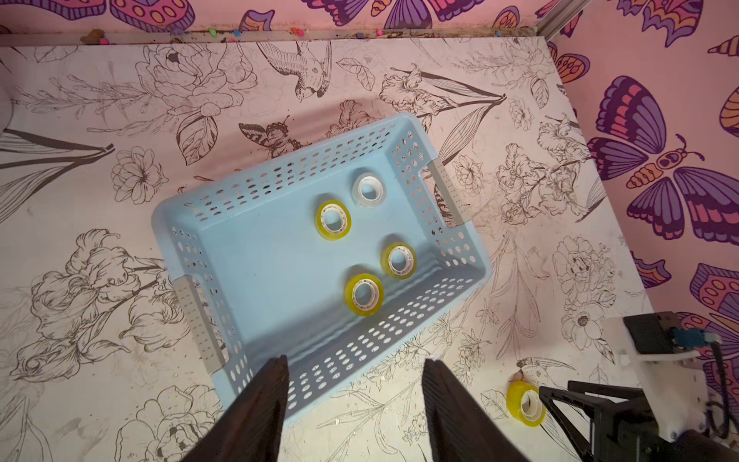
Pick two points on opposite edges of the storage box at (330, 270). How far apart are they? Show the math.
Actual span ≈ 20.9 cm
Opposite edges: (284, 155), (368, 365)
Span in pixels = √((368 - 284)² + (365 - 155)²) = 226 px
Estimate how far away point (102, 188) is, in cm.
28.9
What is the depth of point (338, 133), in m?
0.37
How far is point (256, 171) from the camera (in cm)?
25.3
